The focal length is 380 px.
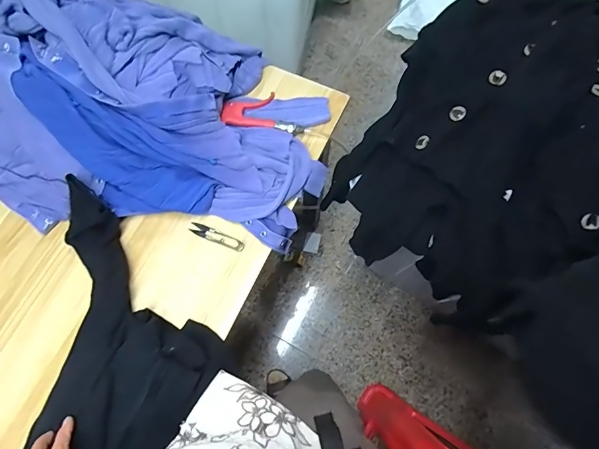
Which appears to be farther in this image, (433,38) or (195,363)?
(433,38)

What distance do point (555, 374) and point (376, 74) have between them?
151.4 centimetres

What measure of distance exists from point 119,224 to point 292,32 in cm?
82.1

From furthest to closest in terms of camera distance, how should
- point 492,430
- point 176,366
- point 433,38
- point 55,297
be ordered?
point 492,430 > point 433,38 > point 55,297 > point 176,366

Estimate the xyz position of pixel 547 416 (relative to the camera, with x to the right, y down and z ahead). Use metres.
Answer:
(0.193, 0.150, 0.295)

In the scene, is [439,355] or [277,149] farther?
[439,355]

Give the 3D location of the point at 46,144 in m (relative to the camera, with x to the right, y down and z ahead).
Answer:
(-0.408, -0.128, 0.611)

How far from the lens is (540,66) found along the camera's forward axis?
651 mm

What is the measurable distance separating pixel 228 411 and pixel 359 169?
49.7 centimetres

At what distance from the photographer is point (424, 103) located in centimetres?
70.8

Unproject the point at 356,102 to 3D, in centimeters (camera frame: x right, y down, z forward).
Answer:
(23.6, -50.6, 157.4)

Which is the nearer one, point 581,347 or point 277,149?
point 581,347

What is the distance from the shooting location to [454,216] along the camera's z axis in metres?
0.676

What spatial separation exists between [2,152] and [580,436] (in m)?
0.853

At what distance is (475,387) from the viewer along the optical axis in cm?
121.8

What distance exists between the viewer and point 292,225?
26.80 inches

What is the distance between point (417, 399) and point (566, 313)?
1.056 metres

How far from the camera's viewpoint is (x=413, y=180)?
72.1 centimetres

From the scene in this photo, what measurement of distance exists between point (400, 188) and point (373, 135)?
0.380 ft

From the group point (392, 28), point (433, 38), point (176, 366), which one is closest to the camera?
point (176, 366)

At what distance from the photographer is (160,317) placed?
0.609 metres

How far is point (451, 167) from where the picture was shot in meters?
0.685

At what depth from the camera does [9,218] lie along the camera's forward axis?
0.668m
